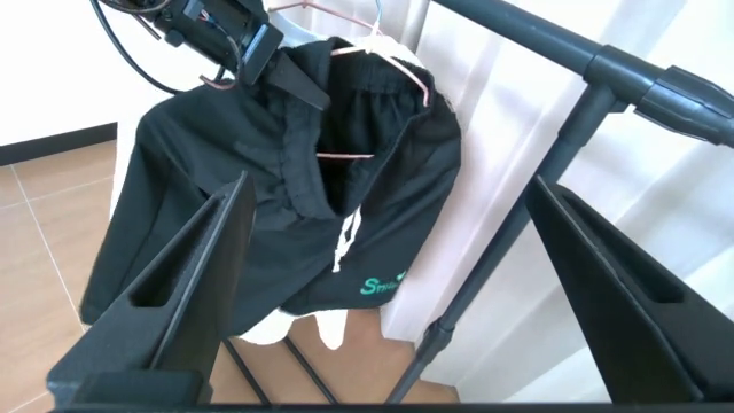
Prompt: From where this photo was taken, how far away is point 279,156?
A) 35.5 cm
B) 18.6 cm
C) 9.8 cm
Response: A

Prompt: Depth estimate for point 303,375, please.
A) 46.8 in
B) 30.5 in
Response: A

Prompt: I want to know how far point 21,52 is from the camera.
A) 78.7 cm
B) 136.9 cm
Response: B

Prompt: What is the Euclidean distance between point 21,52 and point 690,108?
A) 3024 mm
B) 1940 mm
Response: B

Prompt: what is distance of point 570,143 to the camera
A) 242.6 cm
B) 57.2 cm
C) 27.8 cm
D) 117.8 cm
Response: C

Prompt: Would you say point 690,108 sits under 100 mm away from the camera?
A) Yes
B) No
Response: B

